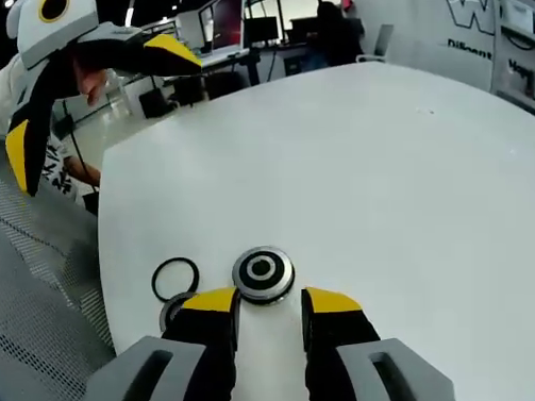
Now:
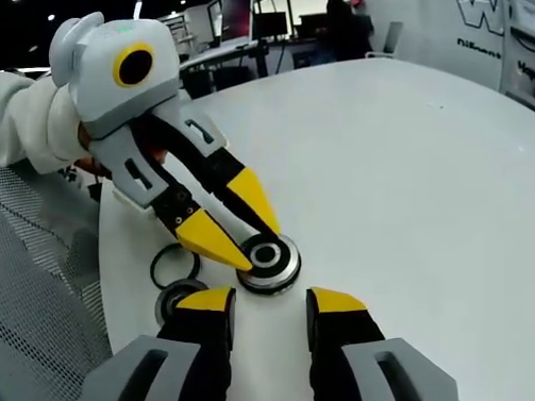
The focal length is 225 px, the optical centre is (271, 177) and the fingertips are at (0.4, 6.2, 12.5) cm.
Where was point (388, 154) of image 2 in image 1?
[379, 163]
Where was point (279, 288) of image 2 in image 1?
[275, 298]
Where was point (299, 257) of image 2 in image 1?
[293, 270]
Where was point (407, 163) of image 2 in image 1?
[398, 171]
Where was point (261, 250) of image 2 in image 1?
[257, 263]
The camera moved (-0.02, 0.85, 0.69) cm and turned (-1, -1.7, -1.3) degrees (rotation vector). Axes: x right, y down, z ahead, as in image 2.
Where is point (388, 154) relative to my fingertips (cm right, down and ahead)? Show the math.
Match in image 1: (379, 163)
Lens distortion: too large to triangulate
Depth by eye ≈ 24.3 cm
Right of the camera ≈ 14.0 cm
Down from the camera ≈ -2.7 cm
From the fingertips = (right, down, depth) − fingertips = (14.0, -2.7, 24.3) − (0.4, 6.2, 12.5) = (13.6, -8.9, 11.8) cm
If I closed now, would that point be between the fingertips? no
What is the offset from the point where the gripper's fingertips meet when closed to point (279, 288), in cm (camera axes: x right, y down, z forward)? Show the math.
Match in image 1: (275, 298)
Lens distortion: too large to triangulate
Depth by eye ≈ 12.8 cm
Right of the camera ≈ 0.5 cm
Down from the camera ≈ 6.9 cm
From the fingertips = (right, down, depth) − fingertips = (0.5, 6.9, 12.8) − (0.4, 6.2, 12.5) = (0.1, 0.7, 0.3) cm
If I closed now, would that point be between the fingertips? yes
